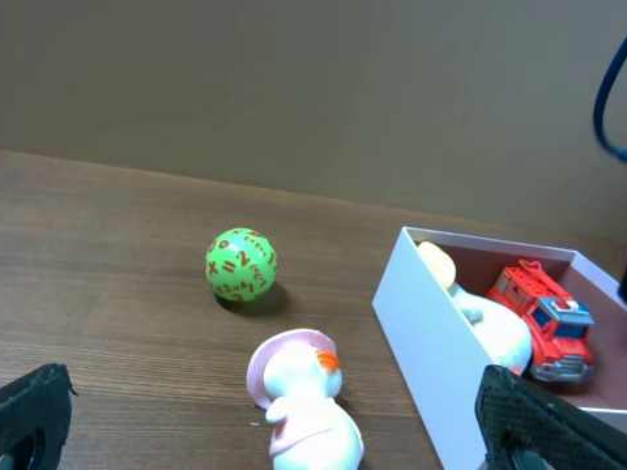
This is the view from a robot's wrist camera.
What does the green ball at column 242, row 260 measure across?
Approx. 6.0 cm.
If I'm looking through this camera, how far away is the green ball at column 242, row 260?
Approx. 35.3 cm.
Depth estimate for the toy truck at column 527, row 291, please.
Approx. 37.8 cm.
